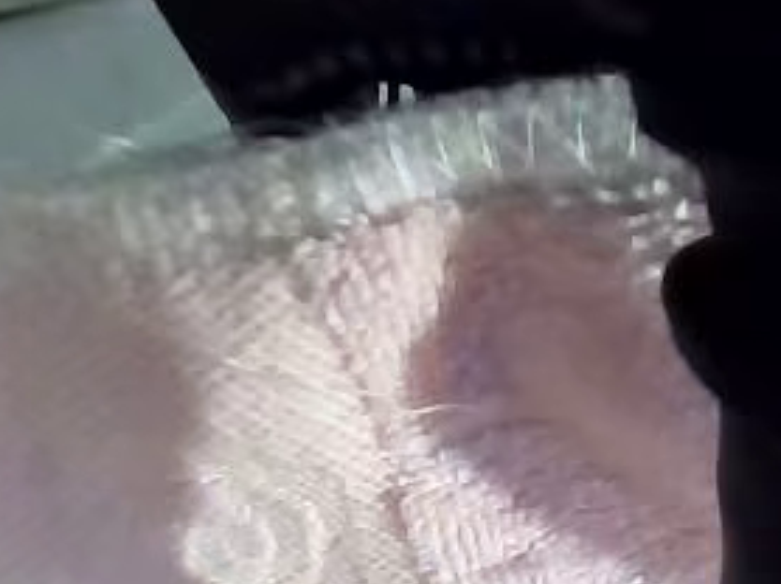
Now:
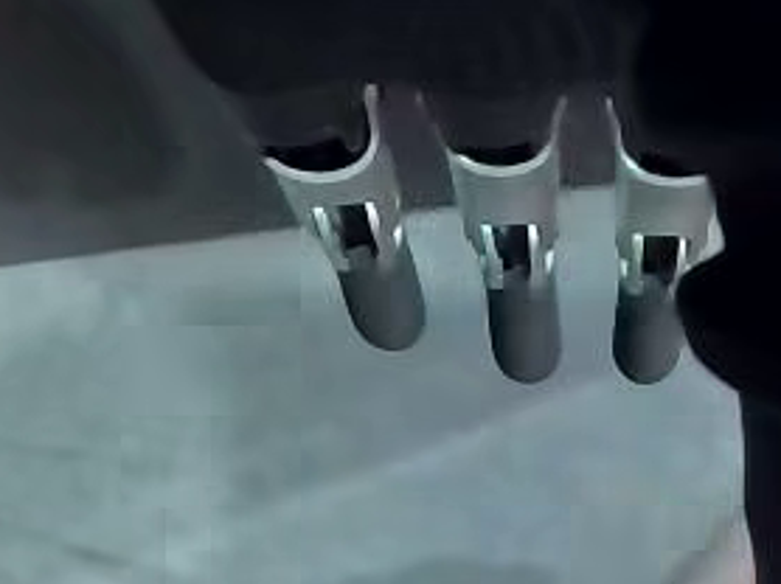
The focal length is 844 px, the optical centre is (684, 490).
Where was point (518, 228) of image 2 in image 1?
moved
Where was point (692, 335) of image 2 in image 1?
on the gripper
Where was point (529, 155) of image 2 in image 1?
moved
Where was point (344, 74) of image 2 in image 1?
on the gripper
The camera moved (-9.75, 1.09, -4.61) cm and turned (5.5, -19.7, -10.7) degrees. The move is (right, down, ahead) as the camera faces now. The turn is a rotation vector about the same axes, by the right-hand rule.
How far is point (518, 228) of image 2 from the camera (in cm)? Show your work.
In image 1: it moved, so can't triangulate
Depth ≈ 15.3 cm
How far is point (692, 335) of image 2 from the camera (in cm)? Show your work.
In image 1: it moves with the camera, so can't triangulate
Depth ≈ 7.0 cm
